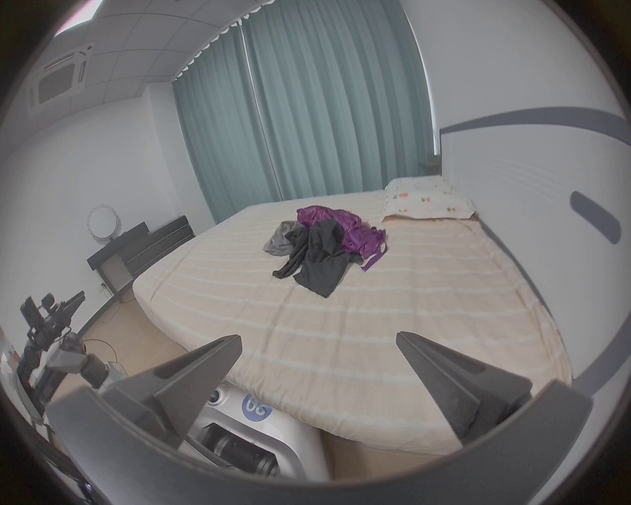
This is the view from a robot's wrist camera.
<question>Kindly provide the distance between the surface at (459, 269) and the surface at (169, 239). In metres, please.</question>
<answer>3.19</answer>
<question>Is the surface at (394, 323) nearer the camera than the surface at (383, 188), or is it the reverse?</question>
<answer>surface at (394, 323)</answer>
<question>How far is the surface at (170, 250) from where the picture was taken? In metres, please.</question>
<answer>2.13</answer>
